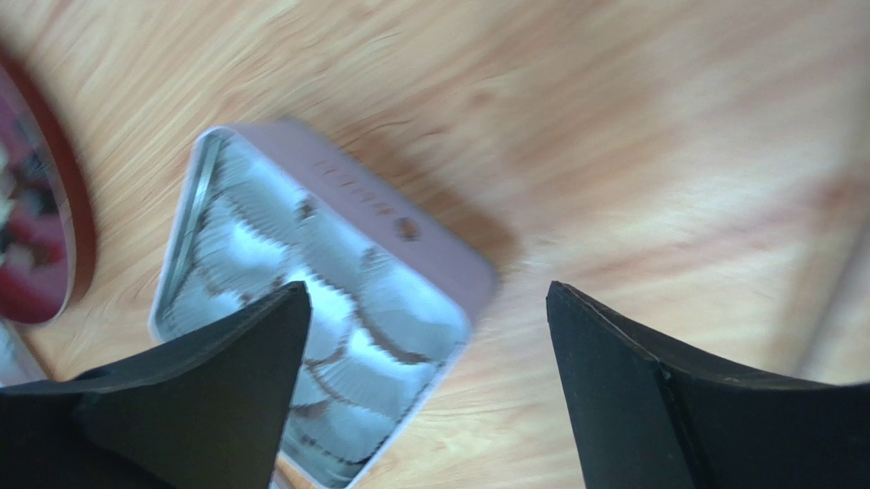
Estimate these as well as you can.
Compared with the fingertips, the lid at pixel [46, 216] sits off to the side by 36 cm left.
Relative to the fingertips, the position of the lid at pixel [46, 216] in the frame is higher.
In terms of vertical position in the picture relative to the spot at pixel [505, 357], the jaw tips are further up.
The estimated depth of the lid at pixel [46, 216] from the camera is 40 cm.
